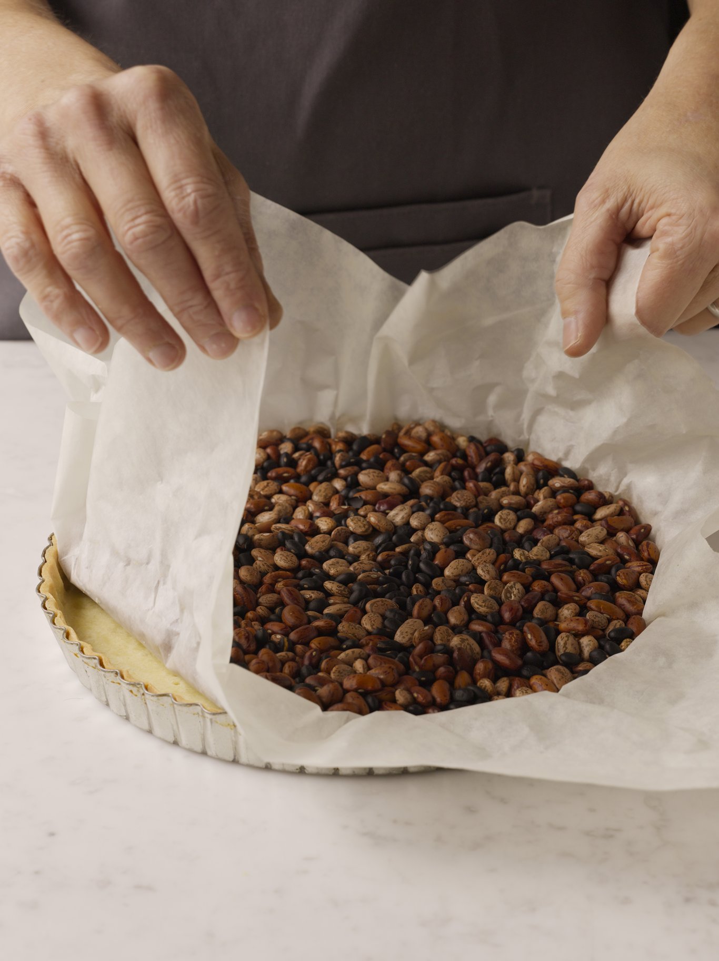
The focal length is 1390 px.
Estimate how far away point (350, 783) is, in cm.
46.4
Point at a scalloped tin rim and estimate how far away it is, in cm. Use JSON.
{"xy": [177, 713], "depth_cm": 46.7}
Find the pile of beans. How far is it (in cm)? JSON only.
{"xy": [429, 571], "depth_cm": 55.1}
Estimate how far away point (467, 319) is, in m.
0.64
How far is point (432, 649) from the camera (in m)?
0.51
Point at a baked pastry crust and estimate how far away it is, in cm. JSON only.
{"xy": [108, 636], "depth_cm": 52.5}
